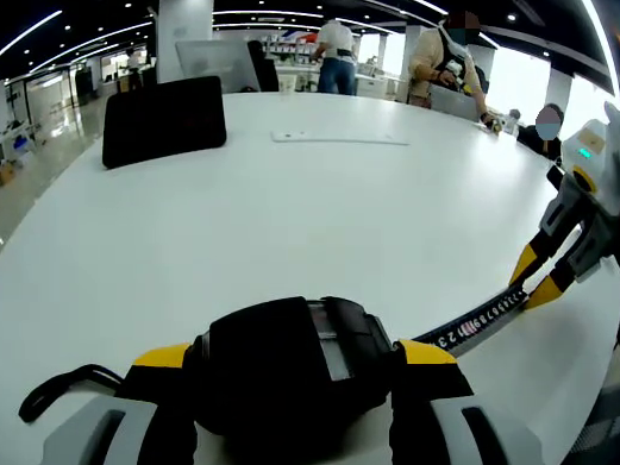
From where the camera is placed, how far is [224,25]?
4392 mm

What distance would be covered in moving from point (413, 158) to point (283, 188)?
294 millimetres

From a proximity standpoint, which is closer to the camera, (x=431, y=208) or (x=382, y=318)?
(x=382, y=318)

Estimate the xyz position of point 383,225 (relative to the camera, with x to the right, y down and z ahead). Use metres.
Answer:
(0.082, -0.008, 0.272)

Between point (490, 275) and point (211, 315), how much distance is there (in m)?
0.278

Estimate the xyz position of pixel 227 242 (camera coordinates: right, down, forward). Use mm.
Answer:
(-77, 9, 227)

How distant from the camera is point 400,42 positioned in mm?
4660

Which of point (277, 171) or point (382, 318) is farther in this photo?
point (277, 171)

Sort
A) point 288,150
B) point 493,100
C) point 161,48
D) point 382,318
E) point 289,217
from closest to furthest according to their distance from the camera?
point 382,318, point 289,217, point 288,150, point 161,48, point 493,100

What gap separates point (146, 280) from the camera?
0.586ft

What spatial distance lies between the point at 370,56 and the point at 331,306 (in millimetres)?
6816

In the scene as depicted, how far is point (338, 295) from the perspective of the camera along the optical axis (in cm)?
19.5

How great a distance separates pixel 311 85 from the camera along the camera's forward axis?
3.100 metres

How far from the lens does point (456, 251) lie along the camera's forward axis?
9.80 inches

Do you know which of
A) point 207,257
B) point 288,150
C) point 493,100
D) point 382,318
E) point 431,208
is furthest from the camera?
point 493,100

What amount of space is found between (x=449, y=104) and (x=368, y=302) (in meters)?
1.444

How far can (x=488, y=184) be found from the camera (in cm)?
42.1

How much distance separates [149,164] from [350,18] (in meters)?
6.988

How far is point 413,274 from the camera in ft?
0.716

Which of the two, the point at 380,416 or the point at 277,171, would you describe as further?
the point at 277,171

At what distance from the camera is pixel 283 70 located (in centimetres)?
286.4

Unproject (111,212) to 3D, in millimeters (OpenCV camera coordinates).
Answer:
(-246, -24, 240)

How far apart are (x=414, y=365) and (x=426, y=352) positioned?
0.038ft
